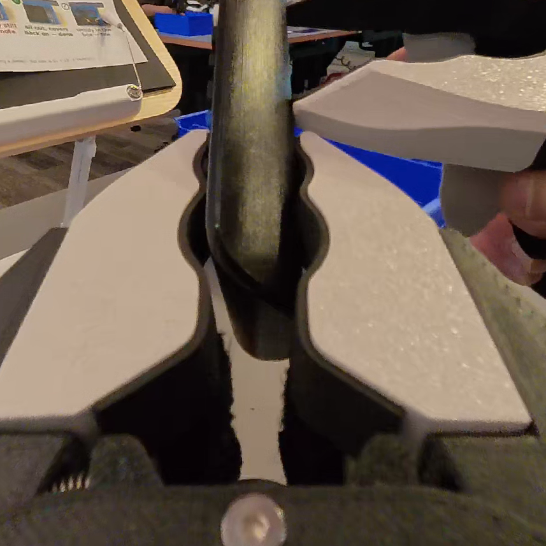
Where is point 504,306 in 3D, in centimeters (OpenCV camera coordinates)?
(3.5, 0.4, 8.0)

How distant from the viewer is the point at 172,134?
3.316m

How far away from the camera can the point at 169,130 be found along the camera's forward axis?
3401mm

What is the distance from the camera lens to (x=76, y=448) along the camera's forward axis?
66 millimetres

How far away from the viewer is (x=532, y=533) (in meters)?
0.056

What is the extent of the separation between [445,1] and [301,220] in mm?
95

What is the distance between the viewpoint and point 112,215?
0.308ft

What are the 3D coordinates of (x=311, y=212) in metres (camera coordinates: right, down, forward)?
(0.007, -0.012, 0.097)

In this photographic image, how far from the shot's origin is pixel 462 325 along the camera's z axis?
0.078 meters

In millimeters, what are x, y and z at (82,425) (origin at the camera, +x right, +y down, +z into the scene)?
(-23, 17, 66)

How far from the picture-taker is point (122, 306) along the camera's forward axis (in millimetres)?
79

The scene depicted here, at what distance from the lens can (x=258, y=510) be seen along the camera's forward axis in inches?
2.23

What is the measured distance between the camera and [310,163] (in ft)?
0.357
